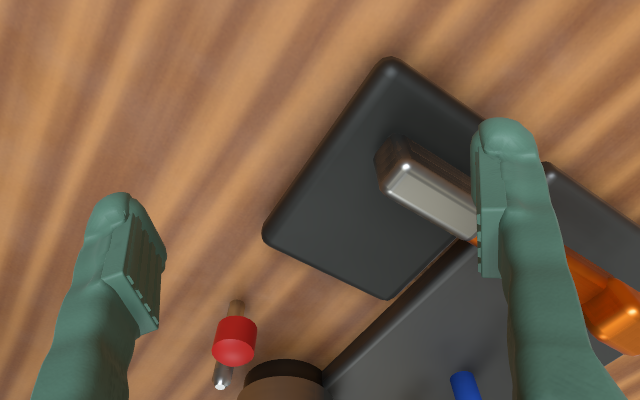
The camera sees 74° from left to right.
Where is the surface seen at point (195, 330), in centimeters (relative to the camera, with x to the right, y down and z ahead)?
(-13.1, 13.7, 44.5)

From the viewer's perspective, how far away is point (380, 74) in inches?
10.77

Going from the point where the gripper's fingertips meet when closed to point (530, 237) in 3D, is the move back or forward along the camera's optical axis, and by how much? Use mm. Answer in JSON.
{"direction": "back", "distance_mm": 51}

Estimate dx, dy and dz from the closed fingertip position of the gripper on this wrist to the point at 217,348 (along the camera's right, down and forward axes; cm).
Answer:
(-5.7, 9.1, 11.7)

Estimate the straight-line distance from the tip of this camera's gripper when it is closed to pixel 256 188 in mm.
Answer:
220

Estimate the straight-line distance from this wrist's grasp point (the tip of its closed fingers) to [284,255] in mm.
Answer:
261

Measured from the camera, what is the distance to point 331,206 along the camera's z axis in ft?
1.063

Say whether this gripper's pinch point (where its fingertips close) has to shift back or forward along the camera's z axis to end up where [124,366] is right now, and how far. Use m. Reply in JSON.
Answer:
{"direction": "back", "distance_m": 0.037}

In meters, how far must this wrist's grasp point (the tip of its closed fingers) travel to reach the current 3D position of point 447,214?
0.157

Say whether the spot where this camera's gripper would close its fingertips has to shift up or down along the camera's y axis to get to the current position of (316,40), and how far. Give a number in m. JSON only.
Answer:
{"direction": "up", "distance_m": 0.106}

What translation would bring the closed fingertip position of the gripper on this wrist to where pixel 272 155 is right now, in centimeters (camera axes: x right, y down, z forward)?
(-3.3, -3.3, 19.8)

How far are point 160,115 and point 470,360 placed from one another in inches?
15.06

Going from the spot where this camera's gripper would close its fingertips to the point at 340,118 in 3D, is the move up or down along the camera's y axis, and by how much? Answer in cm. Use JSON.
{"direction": "up", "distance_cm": 5.5}

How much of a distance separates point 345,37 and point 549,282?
0.807 feet

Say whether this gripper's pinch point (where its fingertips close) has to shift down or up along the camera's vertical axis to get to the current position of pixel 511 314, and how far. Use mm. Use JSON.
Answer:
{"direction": "down", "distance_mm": 22}

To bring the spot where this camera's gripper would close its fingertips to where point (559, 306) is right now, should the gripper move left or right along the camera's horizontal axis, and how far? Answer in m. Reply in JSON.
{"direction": "right", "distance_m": 0.044}

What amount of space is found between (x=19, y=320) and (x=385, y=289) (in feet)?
1.231

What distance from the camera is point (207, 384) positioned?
0.496 m

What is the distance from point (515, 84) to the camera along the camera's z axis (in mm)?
304

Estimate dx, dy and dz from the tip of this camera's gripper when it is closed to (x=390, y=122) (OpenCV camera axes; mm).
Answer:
(52, -51, 151)
